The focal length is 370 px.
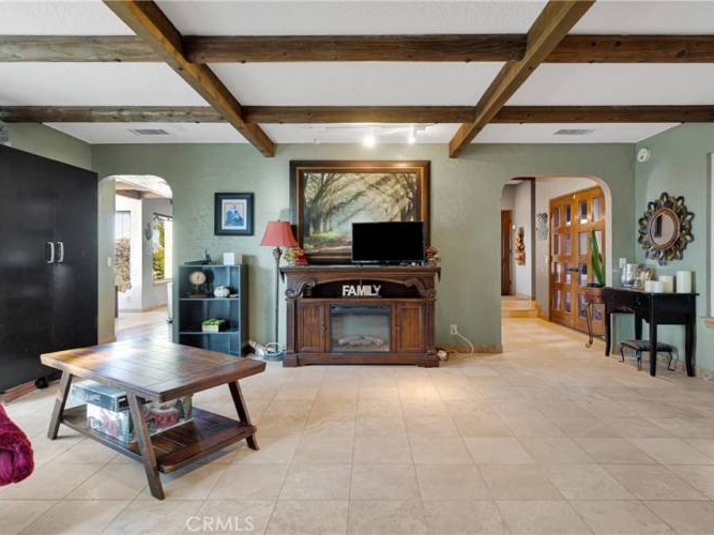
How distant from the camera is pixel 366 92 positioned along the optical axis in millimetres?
3270

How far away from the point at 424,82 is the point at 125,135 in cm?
363

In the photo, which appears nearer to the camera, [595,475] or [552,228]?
[595,475]

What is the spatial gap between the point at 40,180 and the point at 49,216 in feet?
1.08

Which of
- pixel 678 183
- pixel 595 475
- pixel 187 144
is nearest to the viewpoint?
pixel 595 475

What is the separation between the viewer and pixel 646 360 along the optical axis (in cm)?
424

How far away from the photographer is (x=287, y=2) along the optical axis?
2133 millimetres

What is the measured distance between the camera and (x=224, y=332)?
442 centimetres

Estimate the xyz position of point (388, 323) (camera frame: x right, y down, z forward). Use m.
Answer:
(0.36, 0.64, 4.19)

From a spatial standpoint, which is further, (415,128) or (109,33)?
(415,128)

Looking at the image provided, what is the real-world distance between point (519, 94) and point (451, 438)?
2.93 m

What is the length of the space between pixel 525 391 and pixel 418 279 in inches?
60.2

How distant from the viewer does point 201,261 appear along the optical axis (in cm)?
469

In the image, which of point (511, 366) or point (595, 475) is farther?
point (511, 366)

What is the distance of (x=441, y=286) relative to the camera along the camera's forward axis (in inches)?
183

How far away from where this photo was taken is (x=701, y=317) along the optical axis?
3.64 m

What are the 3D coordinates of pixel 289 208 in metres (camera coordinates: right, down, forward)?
(-0.85, -0.75, 4.67)

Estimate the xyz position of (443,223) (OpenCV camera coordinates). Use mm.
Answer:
(1100, -561, 4635)

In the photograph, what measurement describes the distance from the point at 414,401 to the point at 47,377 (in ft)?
11.1

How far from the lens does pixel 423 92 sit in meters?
3.26

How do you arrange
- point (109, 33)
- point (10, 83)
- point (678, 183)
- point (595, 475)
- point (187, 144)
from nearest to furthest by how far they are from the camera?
point (595, 475) < point (109, 33) < point (10, 83) < point (678, 183) < point (187, 144)

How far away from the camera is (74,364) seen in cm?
230

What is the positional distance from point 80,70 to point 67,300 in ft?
6.89
